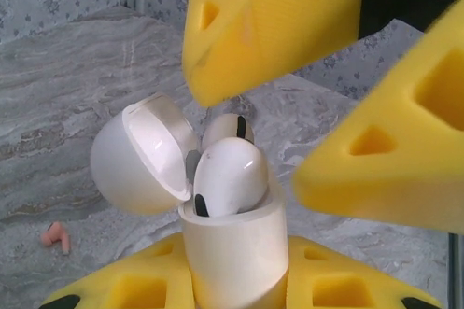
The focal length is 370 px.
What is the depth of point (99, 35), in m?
0.675
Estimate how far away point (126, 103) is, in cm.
52.8
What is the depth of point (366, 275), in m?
0.068
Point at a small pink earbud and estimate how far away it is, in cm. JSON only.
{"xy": [56, 233], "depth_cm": 33.5}
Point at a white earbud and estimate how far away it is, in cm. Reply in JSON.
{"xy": [231, 176], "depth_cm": 6.9}
